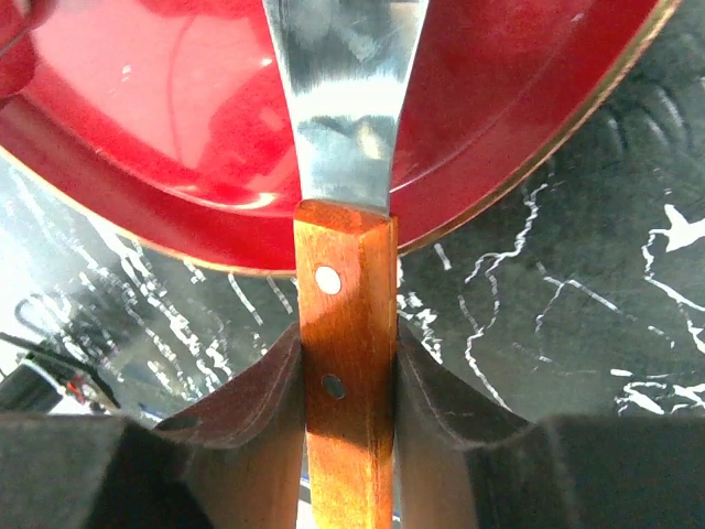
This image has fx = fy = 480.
Check if the spot at [549, 371] is closer to camera than the spot at [369, 203]. Return a boolean. -> False
Which is closest to the camera between the spot at [327, 177] and the spot at [554, 370]? -> The spot at [327, 177].
Is the spot at [68, 92] set back farther from the camera than the spot at [382, 376]? Return a boolean. -> True
How far back from the lens is the spot at [562, 204]? Round it. -> About 13 centimetres.
